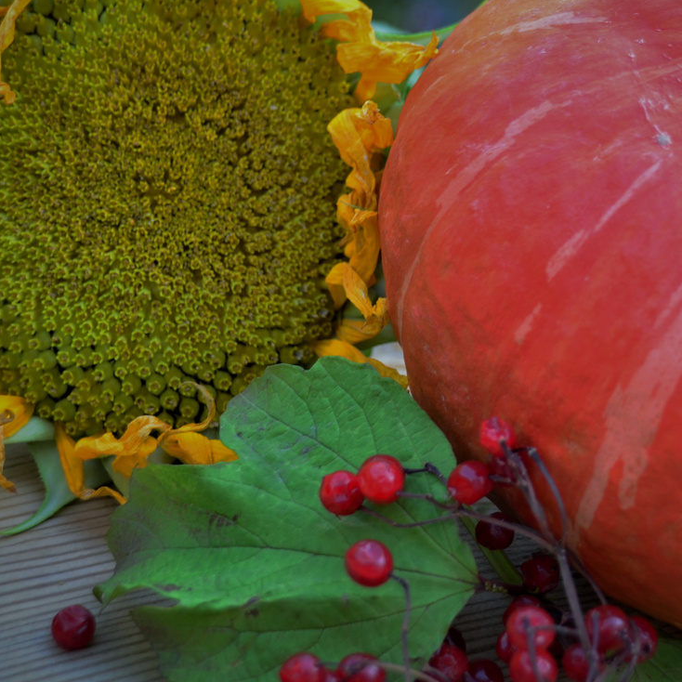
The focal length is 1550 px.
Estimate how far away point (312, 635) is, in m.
0.383
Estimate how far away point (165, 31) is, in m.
0.451
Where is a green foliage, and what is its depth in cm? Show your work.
Position in the image: (285, 537)
Edge pixels: (146, 632), (442, 438)
Span in pixels = √((442 − 146)² + (632 − 438)²) = 354 px
Actual span ≈ 9.1 cm
Distance from the camera = focal length × actual span ÷ span in pixels = 1550 × 9.1 ÷ 354 = 39.8 cm
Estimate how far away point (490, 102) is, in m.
0.409
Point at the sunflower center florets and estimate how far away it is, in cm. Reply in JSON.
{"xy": [137, 200], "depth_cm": 44.1}
